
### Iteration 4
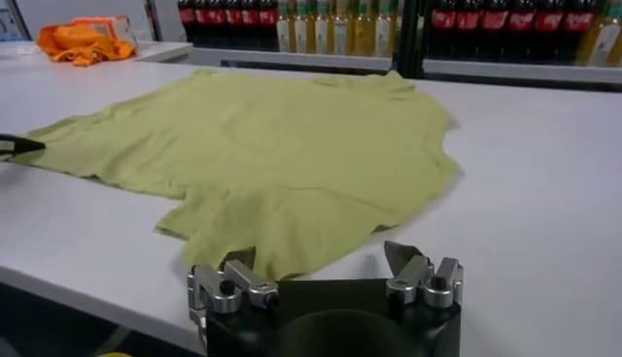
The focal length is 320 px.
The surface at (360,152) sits 390 millimeters from the camera.
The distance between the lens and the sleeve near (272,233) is 262 millimeters.
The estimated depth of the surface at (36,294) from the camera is 243 millimeters.
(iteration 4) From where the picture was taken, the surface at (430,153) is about 383 millimeters away.

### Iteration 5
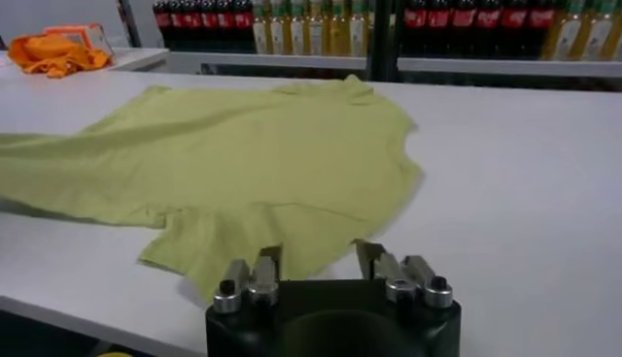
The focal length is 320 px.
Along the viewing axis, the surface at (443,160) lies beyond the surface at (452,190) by 54 millimeters.

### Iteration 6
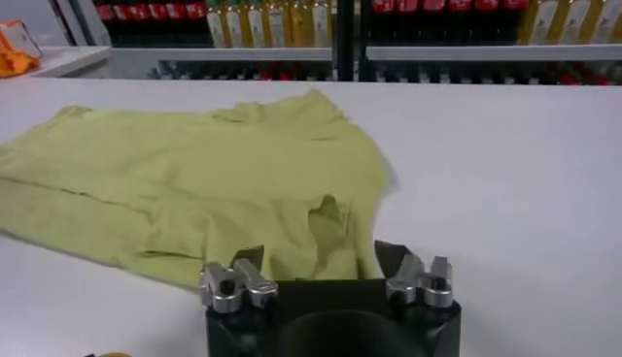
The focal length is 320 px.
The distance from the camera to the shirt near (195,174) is 374 millimeters.
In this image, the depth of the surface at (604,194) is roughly 310 millimeters.
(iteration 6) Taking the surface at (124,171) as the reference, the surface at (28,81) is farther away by 309 millimeters.
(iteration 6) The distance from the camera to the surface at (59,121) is 514 millimeters.
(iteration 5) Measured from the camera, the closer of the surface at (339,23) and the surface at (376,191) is the surface at (376,191).
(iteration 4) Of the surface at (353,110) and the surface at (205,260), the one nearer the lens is the surface at (205,260).
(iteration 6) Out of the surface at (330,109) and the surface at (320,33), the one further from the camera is the surface at (320,33).
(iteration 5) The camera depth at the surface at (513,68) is 1008 millimeters.
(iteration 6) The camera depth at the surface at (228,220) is 303 millimeters.
